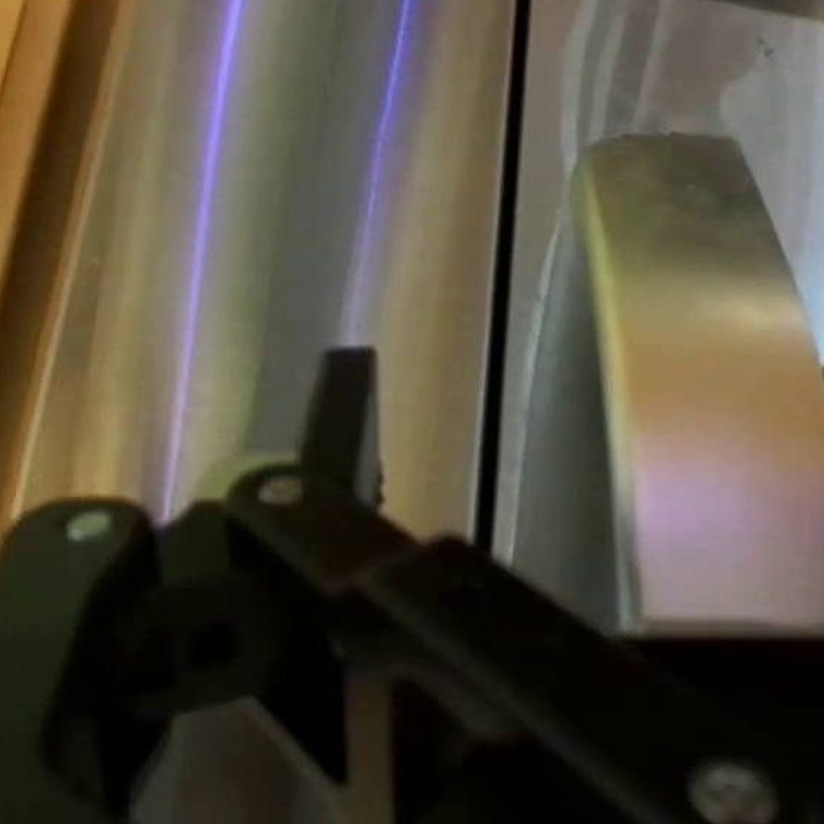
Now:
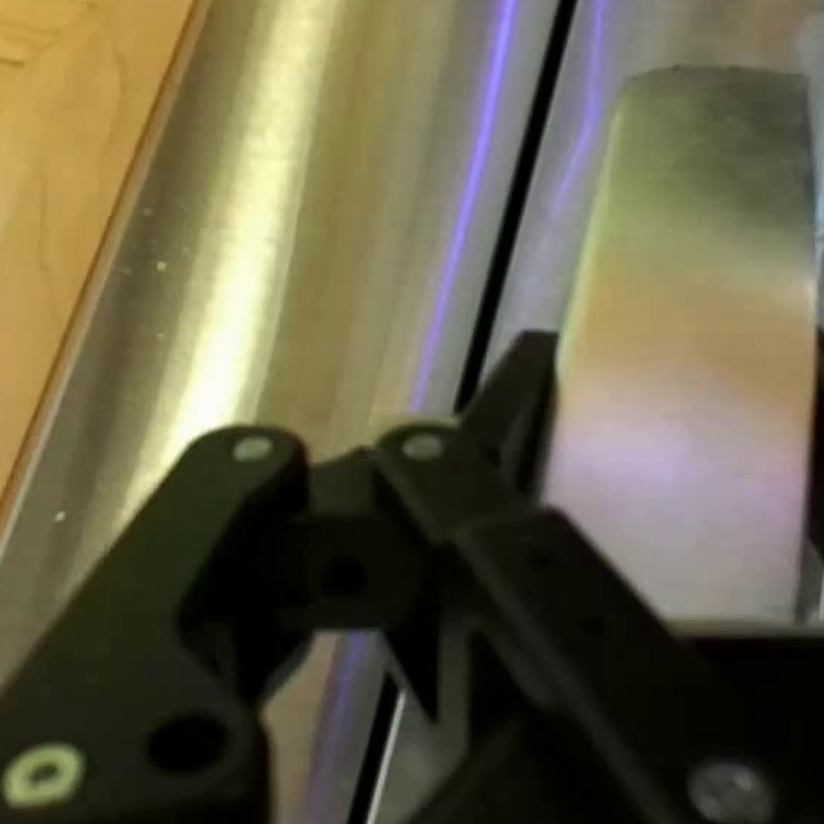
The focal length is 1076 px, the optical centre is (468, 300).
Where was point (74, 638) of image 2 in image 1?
on the gripper
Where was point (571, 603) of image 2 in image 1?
on the gripper
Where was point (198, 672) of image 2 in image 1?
on the gripper
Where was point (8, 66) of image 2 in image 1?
out of view
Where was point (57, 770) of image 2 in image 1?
on the gripper
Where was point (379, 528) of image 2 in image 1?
on the gripper
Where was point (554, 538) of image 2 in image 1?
on the gripper
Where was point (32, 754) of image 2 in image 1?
on the gripper
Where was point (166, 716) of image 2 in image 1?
on the gripper
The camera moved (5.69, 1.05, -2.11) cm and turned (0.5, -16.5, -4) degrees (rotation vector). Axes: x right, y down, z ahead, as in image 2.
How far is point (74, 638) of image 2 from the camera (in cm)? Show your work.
Same point in image 1: it moves with the camera, so can't triangulate
Estimated depth ≈ 9.1 cm
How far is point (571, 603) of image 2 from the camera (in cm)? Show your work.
Same point in image 1: it moves with the camera, so can't triangulate
Estimated depth ≈ 9.0 cm
